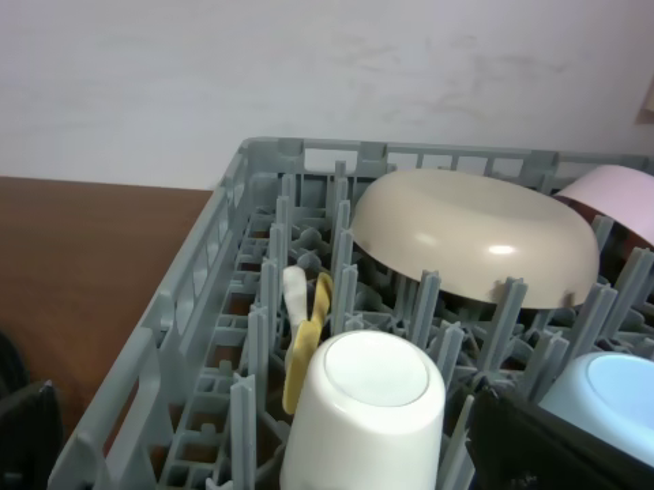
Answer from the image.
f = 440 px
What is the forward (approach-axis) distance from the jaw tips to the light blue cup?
66 millimetres
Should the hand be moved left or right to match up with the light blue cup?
Right
